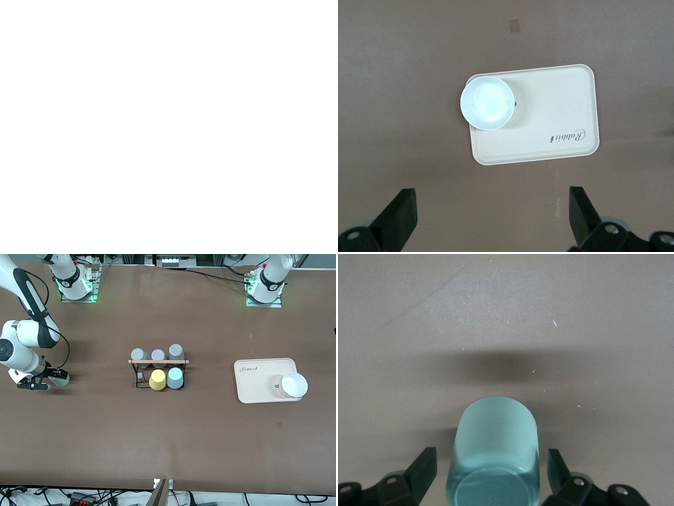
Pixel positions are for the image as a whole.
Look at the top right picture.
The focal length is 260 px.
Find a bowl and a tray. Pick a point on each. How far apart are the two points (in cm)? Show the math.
Bowl: pixel (487, 103), depth ≈ 60.7 cm
Tray: pixel (562, 104), depth ≈ 62.2 cm
Difference across the image ≈ 17.8 cm
Depth difference = 62.2 - 60.7 = 1.5 cm
Total distance = sqrt(difference across the image^2 + depth difference^2) = sqrt(17.8^2 + 1.5^2) = 17.9 cm
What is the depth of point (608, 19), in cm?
61.1
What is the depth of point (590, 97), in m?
0.620
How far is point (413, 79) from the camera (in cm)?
62.2
